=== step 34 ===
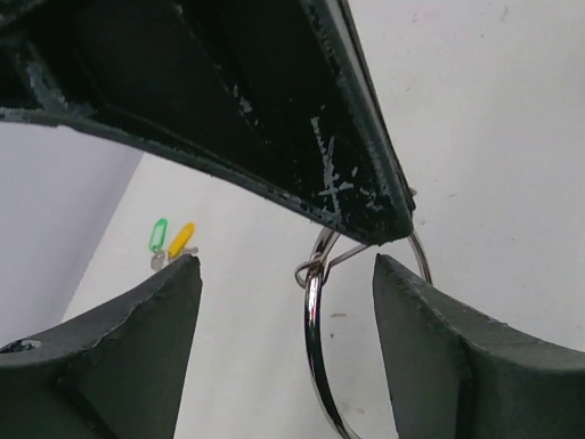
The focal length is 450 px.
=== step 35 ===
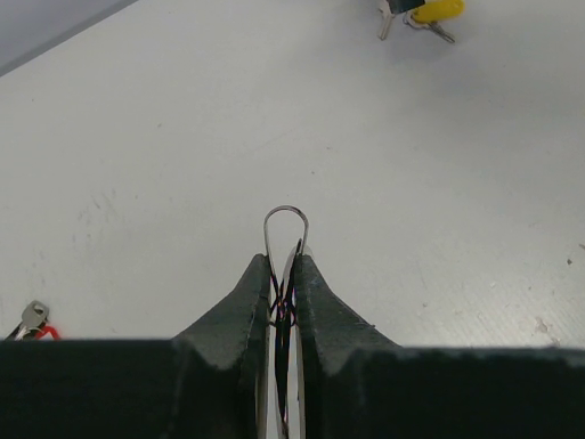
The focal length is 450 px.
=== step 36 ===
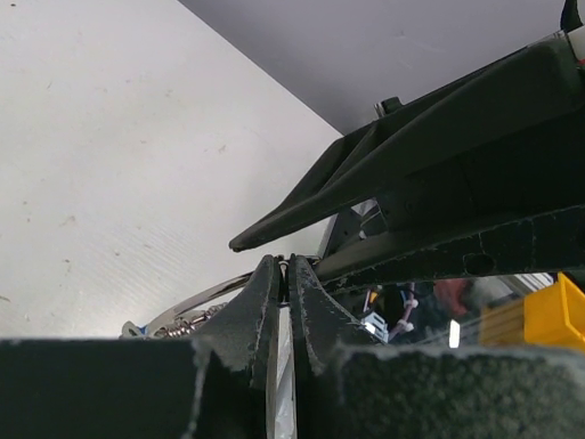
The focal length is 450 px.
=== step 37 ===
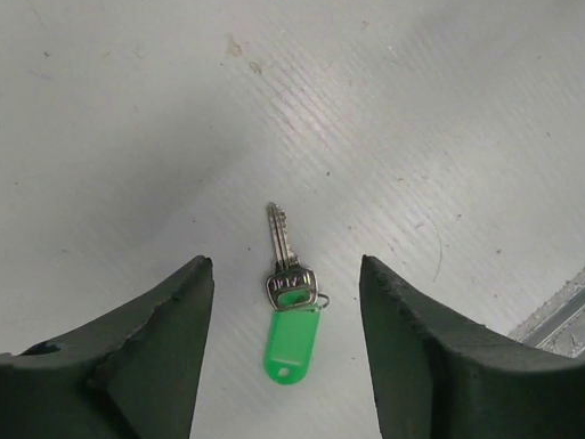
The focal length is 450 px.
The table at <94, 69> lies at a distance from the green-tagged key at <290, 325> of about 149 millimetres.
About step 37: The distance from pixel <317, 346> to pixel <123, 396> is 164 millimetres.
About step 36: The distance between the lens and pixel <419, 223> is 173 millimetres.
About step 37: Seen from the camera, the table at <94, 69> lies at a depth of 195 millimetres.
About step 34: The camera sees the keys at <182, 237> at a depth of 538 millimetres.
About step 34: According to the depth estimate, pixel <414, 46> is 432 millimetres from the camera.
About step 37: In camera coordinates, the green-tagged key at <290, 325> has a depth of 221 millimetres.
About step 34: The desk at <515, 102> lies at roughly 337 millimetres from the camera.
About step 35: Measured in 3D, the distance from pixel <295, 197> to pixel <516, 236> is 180 millimetres.
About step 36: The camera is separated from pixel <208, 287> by 439 millimetres.
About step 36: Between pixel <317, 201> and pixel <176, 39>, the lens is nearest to pixel <317, 201>.
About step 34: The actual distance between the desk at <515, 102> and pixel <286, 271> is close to 234 millimetres.
